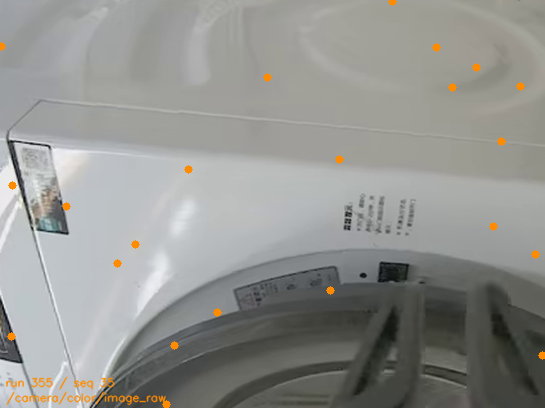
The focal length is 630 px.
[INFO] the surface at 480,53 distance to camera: 53.8 centimeters
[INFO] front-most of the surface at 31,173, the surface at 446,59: the surface at 31,173
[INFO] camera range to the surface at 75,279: 47.4 centimeters
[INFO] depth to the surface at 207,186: 41.0 centimeters
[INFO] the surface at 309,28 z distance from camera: 56.3 centimeters
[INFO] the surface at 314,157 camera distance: 39.5 centimeters
